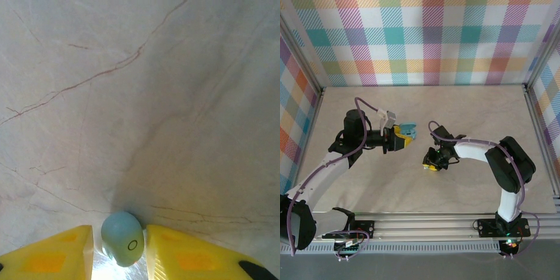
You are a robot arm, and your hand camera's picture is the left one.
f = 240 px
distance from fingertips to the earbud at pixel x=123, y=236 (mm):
10
